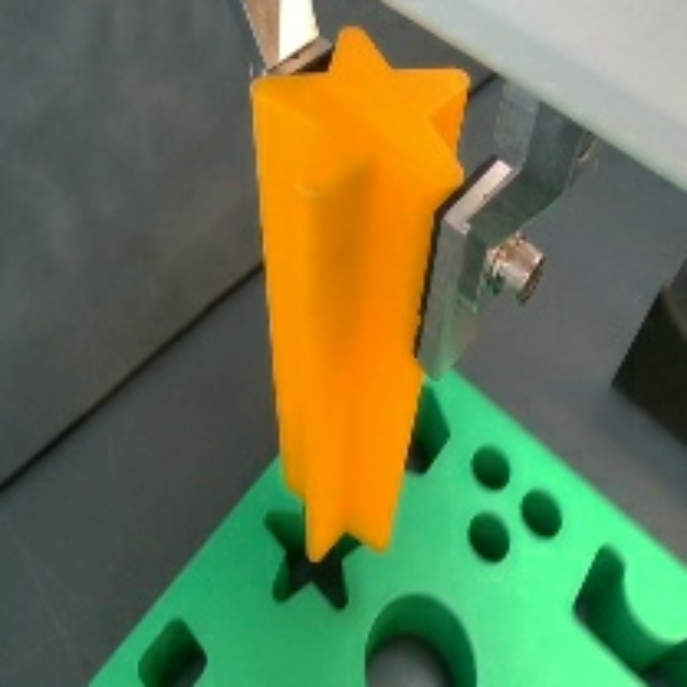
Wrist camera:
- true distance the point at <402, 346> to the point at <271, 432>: 23cm
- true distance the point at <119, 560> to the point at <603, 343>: 36cm
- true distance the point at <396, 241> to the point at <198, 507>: 25cm
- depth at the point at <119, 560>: 31cm
